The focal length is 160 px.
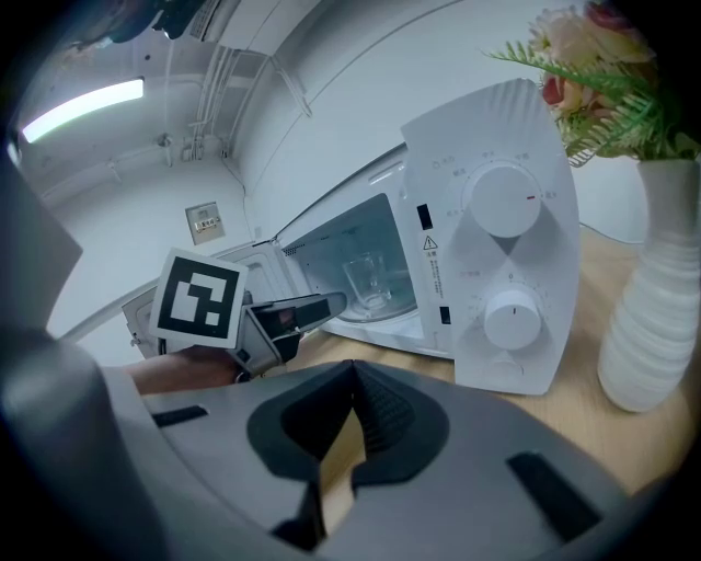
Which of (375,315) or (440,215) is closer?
(440,215)

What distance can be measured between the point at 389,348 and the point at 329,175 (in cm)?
130.6

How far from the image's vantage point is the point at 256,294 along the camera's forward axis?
338mm

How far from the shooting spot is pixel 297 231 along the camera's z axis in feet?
0.930

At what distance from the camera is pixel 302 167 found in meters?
1.276

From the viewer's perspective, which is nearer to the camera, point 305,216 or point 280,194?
point 305,216

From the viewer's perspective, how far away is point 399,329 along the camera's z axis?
9.54 inches

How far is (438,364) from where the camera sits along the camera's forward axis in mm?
202

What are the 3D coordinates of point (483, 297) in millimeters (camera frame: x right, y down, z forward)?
(93, 12, 99)

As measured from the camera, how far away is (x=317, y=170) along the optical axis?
1199mm

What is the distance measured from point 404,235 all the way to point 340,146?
124.4cm

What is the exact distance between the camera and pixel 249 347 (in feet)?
0.374

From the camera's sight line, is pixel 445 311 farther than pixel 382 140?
No

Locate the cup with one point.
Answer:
[368,278]

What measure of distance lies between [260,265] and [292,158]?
1.517 m

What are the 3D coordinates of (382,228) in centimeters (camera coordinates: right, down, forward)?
(8.6, -14.9, 46.0)

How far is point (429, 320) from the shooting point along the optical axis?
0.178m

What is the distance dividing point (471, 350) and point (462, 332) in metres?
0.020
